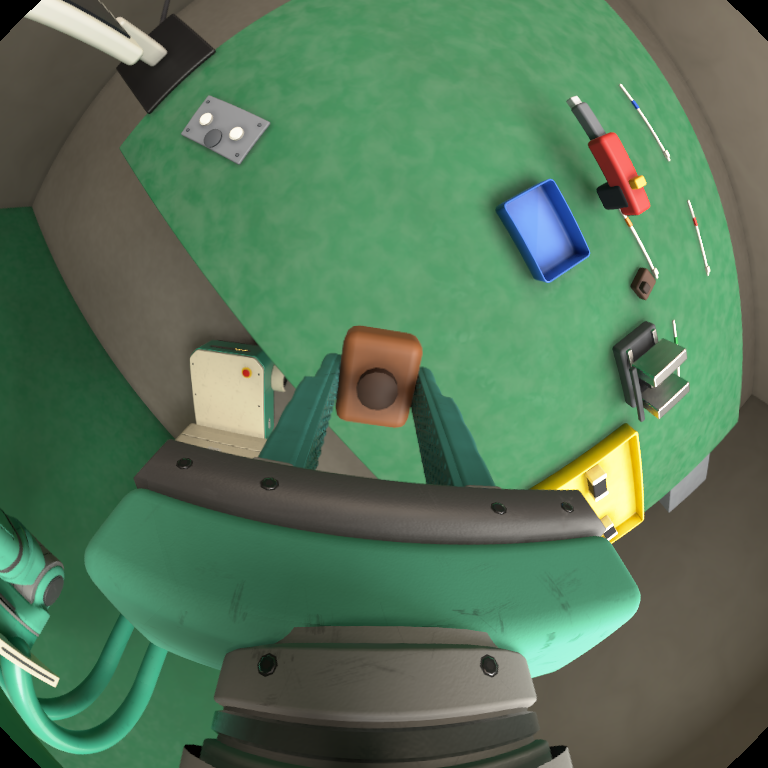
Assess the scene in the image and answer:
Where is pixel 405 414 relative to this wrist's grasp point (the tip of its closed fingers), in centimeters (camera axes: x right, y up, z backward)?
(1.9, -2.4, 1.4)

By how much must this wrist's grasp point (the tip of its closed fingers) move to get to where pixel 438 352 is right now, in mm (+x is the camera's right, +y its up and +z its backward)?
(108, 55, -372)

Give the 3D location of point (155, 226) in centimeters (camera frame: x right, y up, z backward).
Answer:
(-111.3, 76.7, -108.4)

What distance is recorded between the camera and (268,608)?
0.039 m

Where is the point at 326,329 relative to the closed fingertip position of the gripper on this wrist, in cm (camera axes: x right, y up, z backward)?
(-10.1, 9.6, -35.3)

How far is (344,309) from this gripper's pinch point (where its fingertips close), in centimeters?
36.8

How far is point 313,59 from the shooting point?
341mm

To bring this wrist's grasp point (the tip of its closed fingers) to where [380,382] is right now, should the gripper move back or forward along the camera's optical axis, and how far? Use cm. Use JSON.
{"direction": "back", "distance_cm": 3.7}

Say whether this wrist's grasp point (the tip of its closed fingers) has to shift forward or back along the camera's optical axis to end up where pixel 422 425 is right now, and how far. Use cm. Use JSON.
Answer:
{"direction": "back", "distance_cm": 5.2}

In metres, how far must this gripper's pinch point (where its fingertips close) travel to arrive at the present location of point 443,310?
0.381

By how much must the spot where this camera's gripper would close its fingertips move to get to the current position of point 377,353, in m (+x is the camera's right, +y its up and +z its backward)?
(0.001, 0.013, 0.032)

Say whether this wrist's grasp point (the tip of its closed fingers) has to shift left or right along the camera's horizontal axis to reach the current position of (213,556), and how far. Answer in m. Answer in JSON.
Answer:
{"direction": "left", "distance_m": 0.027}

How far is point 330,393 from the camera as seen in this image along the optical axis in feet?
0.487

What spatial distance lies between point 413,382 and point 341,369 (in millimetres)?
44

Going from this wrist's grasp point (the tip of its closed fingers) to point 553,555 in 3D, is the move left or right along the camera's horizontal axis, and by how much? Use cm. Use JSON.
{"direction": "right", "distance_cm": 4.5}

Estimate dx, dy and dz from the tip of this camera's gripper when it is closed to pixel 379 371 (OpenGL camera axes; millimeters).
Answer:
(2, 2, 34)

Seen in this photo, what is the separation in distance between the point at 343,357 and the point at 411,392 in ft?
0.152

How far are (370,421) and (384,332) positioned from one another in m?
0.056

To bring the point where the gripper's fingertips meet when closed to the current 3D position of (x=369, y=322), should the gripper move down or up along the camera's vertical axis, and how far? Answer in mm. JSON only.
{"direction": "up", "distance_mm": 107}

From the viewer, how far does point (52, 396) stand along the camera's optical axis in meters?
0.888
